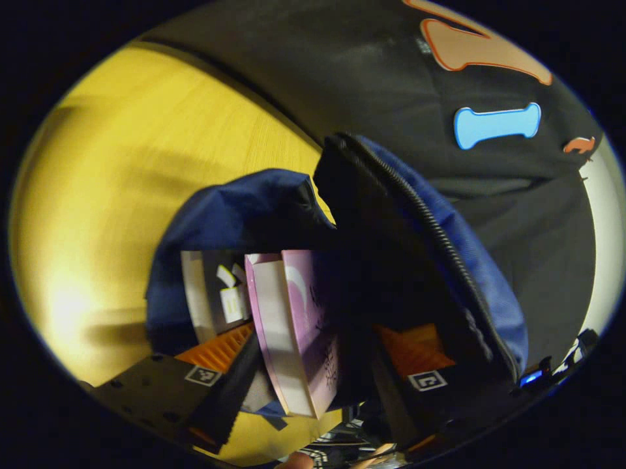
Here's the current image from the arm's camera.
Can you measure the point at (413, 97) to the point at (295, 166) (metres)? 0.260 metres
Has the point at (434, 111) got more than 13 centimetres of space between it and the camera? yes
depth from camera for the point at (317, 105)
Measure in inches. 9.2 inches
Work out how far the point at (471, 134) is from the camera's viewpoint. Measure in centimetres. 30.9 centimetres
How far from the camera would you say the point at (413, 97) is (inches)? 10.0 inches
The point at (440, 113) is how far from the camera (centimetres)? 27.9 centimetres
